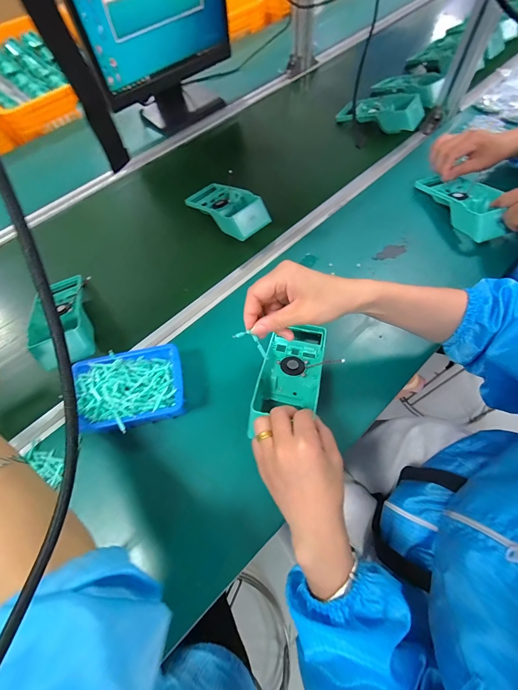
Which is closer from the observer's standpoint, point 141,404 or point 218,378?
point 141,404

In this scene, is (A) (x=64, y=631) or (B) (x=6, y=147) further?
(B) (x=6, y=147)

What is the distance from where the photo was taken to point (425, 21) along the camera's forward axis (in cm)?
99.8

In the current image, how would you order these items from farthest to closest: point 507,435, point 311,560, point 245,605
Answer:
point 245,605
point 507,435
point 311,560

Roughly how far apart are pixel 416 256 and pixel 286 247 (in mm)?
231

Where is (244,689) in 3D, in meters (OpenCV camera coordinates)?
(-0.020, 0.470, 0.404)

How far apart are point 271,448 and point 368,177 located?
603 mm

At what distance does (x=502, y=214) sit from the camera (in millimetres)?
484

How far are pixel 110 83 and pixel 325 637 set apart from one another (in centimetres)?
98.9

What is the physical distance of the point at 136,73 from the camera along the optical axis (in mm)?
672

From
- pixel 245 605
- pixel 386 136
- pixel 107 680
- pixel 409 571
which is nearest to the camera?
pixel 107 680

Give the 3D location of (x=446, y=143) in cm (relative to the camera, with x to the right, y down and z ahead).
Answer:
(32.8, -35.3, 52.0)

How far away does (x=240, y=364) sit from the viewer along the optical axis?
0.46 meters

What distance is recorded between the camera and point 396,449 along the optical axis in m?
0.51

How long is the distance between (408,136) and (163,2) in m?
0.61

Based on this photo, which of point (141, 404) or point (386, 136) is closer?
point (141, 404)

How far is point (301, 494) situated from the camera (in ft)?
0.95

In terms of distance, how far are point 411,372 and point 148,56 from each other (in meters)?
0.87

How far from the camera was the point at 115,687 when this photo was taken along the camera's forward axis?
0.583 feet

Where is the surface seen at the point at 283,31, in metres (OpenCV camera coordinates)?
(0.073, -0.929, 0.879)

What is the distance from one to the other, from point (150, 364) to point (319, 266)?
1.080 feet

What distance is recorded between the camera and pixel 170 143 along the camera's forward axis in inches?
30.01

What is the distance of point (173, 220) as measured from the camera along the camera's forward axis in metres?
0.88
